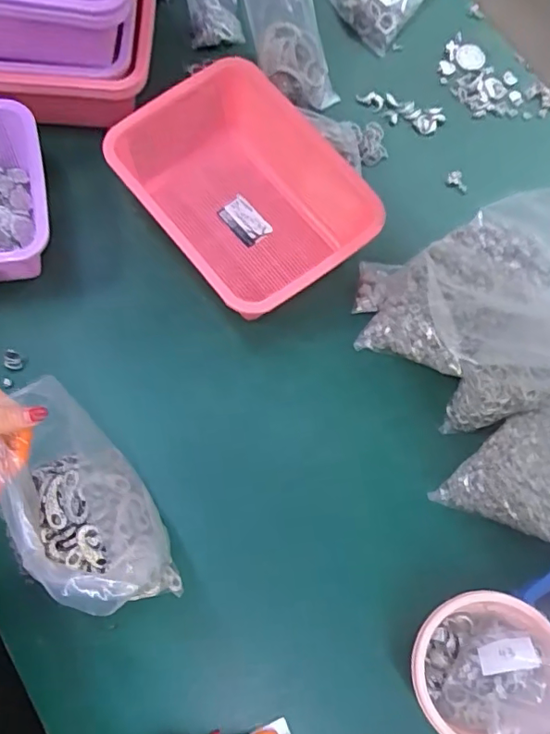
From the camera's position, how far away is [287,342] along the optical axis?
714 mm

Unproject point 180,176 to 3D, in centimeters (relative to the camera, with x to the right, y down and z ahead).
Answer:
(-13.0, -23.8, 77.9)

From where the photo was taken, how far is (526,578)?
0.570 m

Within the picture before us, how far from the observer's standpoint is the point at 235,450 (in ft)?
2.177

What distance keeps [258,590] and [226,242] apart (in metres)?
0.468

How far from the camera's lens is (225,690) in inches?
21.30

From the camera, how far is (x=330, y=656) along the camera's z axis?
567mm

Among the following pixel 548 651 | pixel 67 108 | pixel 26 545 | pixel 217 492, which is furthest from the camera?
pixel 67 108

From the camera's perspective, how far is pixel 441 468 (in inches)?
25.48

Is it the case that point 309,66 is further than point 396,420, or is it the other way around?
point 309,66

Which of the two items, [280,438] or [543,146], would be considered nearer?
[280,438]

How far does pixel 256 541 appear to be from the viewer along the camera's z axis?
63.4cm

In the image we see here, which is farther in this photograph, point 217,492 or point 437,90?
point 437,90

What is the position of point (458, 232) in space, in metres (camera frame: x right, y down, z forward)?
(0.229, -0.153, 0.740)

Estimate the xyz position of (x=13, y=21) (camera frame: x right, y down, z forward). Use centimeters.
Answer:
(-28.9, -35.9, 66.3)

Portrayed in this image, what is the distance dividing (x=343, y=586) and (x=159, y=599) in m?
0.227

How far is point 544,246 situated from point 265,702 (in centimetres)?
64.5

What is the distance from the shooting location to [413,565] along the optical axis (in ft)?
1.993

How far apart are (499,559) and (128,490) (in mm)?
426

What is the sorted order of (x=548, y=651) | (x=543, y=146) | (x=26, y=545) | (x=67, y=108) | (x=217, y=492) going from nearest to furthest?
(x=26, y=545) → (x=548, y=651) → (x=217, y=492) → (x=67, y=108) → (x=543, y=146)

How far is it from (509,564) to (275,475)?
29.0 cm

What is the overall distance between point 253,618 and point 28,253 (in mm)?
504

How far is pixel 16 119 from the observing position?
721 mm
